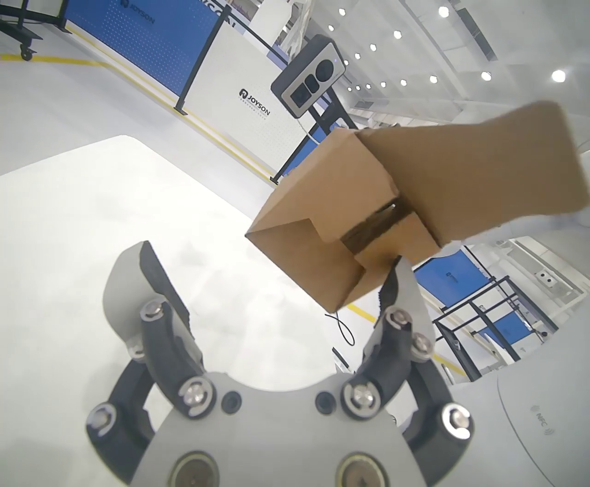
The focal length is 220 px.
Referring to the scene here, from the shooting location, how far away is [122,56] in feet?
7.475

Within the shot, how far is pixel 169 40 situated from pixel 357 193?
10.782 ft

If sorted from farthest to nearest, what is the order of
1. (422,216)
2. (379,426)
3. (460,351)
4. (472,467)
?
(460,351) > (472,467) > (422,216) > (379,426)

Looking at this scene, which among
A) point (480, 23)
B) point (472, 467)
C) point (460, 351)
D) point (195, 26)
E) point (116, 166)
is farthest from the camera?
point (480, 23)

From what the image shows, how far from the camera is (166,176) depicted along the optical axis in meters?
0.475

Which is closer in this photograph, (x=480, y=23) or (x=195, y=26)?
(x=195, y=26)

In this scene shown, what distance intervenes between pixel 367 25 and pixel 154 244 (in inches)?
246.14

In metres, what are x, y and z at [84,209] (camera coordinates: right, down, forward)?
(-0.276, -0.053, 0.294)

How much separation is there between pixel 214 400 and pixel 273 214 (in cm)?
8.7

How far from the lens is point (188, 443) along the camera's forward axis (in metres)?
0.048

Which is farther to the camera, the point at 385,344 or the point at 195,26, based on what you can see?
the point at 195,26

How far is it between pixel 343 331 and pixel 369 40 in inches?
236.43

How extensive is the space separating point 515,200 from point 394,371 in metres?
0.072

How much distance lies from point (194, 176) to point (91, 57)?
1.917 metres

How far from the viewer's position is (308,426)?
2.01 inches

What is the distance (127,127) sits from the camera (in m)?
1.664

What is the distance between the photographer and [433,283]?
12.301ft

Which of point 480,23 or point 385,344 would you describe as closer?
point 385,344

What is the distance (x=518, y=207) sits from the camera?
0.072 meters

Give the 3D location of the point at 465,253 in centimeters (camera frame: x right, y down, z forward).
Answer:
(289.1, 9.5, 335.7)

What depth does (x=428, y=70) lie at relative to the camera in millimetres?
4227

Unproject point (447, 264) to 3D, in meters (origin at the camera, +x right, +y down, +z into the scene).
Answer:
(2.718, 0.280, 3.518)

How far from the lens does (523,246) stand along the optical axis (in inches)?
150.53
